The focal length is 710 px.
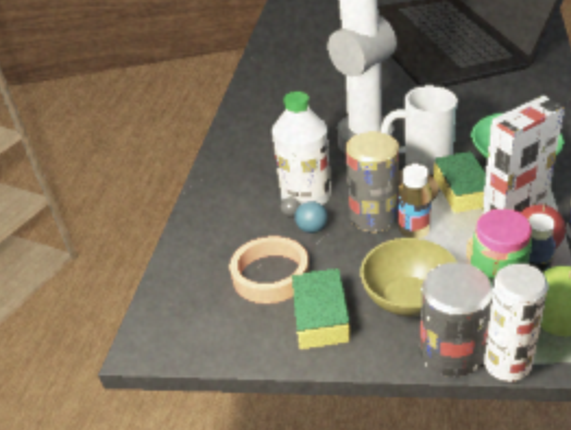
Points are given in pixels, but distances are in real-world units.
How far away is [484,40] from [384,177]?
0.58 m

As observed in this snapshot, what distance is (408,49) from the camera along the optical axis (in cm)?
131.6

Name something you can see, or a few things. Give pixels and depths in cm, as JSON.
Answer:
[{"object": "mug", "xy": [426, 127], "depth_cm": 98.6}, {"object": "bottle", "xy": [301, 151], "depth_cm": 94.1}, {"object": "can", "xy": [373, 180], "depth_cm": 88.9}]

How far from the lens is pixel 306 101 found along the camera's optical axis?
924 millimetres

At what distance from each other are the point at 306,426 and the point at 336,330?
3.170 feet

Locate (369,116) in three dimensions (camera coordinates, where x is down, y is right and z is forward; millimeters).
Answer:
(-145, 123, 1049)

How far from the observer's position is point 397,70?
128.0 centimetres

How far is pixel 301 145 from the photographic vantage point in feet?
3.07

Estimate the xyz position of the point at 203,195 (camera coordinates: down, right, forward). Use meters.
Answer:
(-0.027, -0.109, 1.045)

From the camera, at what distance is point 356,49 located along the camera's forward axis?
0.97 metres

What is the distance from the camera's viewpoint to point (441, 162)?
0.99 m

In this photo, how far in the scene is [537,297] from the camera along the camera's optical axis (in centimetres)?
65.2

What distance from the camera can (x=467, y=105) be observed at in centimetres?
117.4
